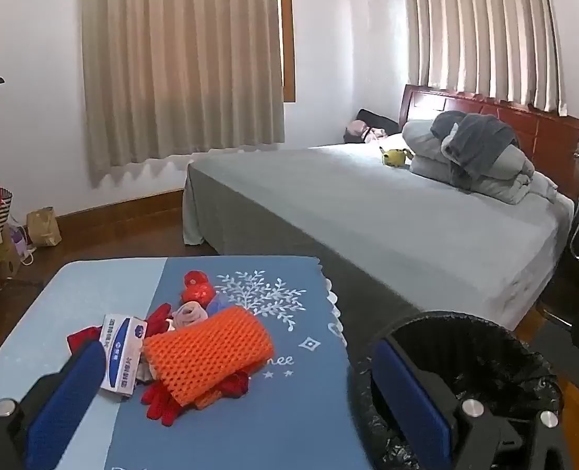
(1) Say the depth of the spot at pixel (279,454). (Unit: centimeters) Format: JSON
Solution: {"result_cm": 29.2}
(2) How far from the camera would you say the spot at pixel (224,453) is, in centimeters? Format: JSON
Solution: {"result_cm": 28.8}
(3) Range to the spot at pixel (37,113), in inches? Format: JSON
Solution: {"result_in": 59.8}
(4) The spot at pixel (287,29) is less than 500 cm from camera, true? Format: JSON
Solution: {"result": true}
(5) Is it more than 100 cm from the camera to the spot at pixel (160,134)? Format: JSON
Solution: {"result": true}
